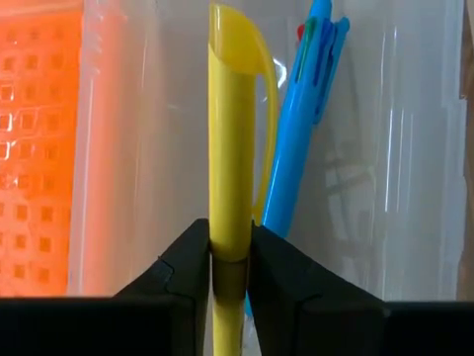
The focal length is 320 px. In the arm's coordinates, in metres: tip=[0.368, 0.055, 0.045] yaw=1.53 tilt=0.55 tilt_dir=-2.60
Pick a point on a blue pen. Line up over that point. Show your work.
Blue pen: pixel (302, 130)
Spot straight below the gripper: (230, 236)
Gap right in the image ≈ 0.024 m
Gap up in the image ≈ 0.042 m
Image right, in the arm's axes = (cos(yaw), sin(yaw)) = (cos(1.53), sin(1.53)) = (0.041, 0.999)
Image up, in the arm's axes = (-sin(yaw), cos(yaw)) = (-0.999, 0.041)
Move = gap right × image right + gap up × image up = 0.024 × (0.041, 0.999) + 0.042 × (-0.999, 0.041) = (-0.041, 0.026) m
Target = tip + move = (0.368, 0.055) + (-0.041, 0.026) = (0.327, 0.081) m
Length of the move = √((-0.041)² + 0.026²) = 0.049 m
Lined up before moving (within 0.02 m)? 0.049 ≥ 0.02, so no
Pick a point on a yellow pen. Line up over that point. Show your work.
Yellow pen: pixel (230, 148)
Spot straight below the gripper: (230, 236)
Gap right in the image ≈ 0.009 m
Gap up in the image ≈ 0.022 m
Image right, in the arm's axes = (cos(yaw), sin(yaw)) = (cos(1.53), sin(1.53)) = (0.041, 0.999)
Image up, in the arm's axes = (-sin(yaw), cos(yaw)) = (-0.999, 0.041)
Move = gap right × image right + gap up × image up = 0.009 × (0.041, 0.999) + 0.022 × (-0.999, 0.041) = (-0.022, 0.010) m
Target = tip + move = (0.368, 0.055) + (-0.022, 0.010) = (0.346, 0.065) m
Length of the move = √((-0.022)² + 0.010²) = 0.024 m
Lined up before moving (within 0.02 m)? 0.024 ≥ 0.02, so no
